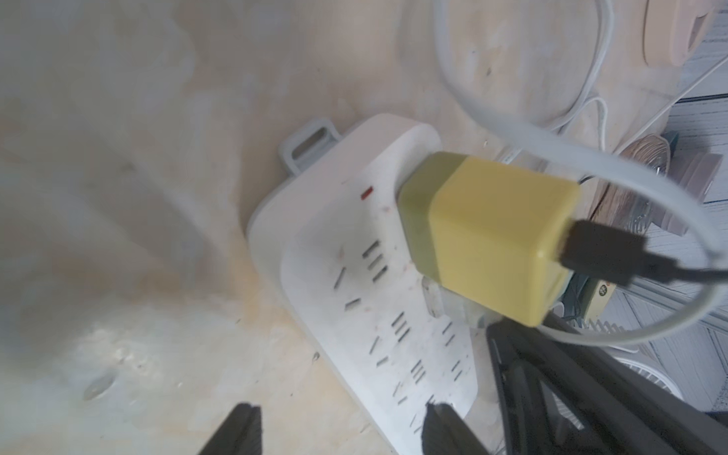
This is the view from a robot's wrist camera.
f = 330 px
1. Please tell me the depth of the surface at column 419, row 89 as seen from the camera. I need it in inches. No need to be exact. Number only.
6
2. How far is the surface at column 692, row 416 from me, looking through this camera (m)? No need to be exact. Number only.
0.11
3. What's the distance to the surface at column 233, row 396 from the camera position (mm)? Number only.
130
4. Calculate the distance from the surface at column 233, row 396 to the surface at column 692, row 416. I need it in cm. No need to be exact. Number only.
15
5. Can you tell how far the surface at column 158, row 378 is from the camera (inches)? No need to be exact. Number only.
4
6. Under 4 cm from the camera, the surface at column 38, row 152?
nope
